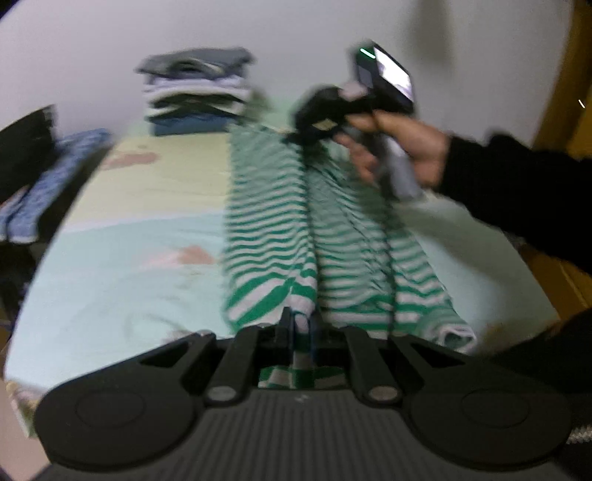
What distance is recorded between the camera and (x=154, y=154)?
18.05 inches

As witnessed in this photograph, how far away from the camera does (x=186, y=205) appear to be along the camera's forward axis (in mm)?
362

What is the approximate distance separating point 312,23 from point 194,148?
20.56 inches

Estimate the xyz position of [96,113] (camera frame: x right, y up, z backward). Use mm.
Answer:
(-649, 405, -580)

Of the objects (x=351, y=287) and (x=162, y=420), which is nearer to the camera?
(x=162, y=420)

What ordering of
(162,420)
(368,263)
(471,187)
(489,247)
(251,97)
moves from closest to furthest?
1. (162,420)
2. (471,187)
3. (368,263)
4. (489,247)
5. (251,97)

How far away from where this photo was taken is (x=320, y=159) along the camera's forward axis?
43.6 cm

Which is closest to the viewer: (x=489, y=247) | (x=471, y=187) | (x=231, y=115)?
(x=471, y=187)

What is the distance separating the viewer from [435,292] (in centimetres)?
28.4

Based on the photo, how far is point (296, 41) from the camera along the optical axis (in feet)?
2.11

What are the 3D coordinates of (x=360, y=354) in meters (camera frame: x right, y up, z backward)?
(0.016, -0.034, -0.080)

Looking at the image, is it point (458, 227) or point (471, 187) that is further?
point (458, 227)

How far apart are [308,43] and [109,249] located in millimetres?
751

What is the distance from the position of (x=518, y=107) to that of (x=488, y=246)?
1117 millimetres

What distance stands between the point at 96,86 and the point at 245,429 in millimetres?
930

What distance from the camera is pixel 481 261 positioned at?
36.4cm

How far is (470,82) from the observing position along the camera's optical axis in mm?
813

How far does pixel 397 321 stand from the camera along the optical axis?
257 mm

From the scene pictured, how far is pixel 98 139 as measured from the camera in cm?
55.1

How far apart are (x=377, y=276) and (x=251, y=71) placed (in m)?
0.71

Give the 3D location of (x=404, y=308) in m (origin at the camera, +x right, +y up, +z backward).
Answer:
(0.100, -0.065, -0.266)

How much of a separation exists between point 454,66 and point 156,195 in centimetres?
105.2

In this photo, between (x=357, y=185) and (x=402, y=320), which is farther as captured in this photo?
(x=357, y=185)
